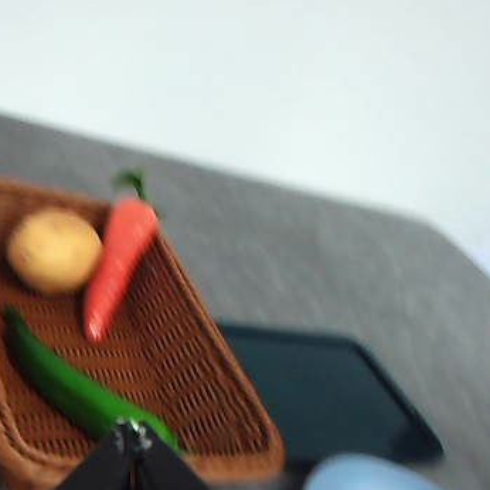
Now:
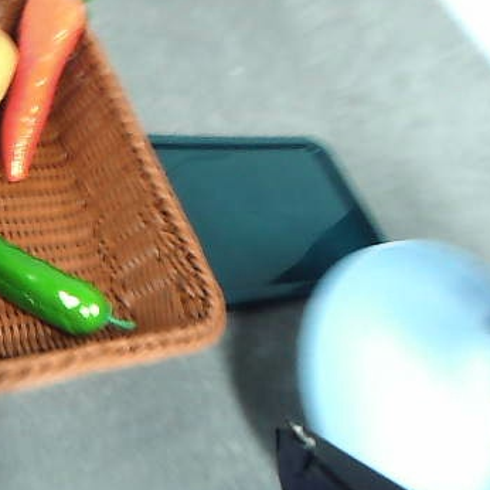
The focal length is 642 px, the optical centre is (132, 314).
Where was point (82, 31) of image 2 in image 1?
[155, 233]
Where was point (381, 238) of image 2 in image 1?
[427, 425]
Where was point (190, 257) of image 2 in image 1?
[247, 399]
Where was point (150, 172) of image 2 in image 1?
[210, 335]
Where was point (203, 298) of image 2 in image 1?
[260, 431]
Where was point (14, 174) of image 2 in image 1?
[92, 334]
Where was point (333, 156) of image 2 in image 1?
[371, 353]
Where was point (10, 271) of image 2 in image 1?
[88, 400]
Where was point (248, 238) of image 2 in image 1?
[298, 411]
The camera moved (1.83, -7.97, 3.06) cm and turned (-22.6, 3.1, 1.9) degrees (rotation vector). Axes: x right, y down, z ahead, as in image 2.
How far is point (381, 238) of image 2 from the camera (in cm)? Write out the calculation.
Match in image 1: (427, 425)
Lens distortion: small
With the camera's turn undone = (427, 425) rotated by (22.6, -3.1, -1.9) degrees = (388, 159)
Parallax in y = 159 − 238 = -79 px
Pixels from centre = 159 − 314 = -155 px
Depth = (focal length × move down − pixels from centre × move ahead) ÷ parallax = (642 × (-7.97) − (-155) × 3.06) ÷ (-79) = (-5116.74 − (-474.3)) ÷ (-79) = -4642.44 ÷ (-79) = 58.8 cm
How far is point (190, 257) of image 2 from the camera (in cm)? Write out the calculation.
Match in image 1: (247, 399)
Lens distortion: small
With the camera's turn undone = (247, 399) rotated by (22.6, -3.1, -1.9) degrees = (212, 138)
Parallax in y = 138 − 257 = -119 px
Pixels from centre = 138 − 314 = -176 px
Depth = (focal length × move down − pixels from centre × move ahead) ÷ parallax = (642 × (-7.97) − (-176) × 3.06) ÷ (-119) = (-5116.74 − (-538.56)) ÷ (-119) = -4578.18 ÷ (-119) = 38.5 cm
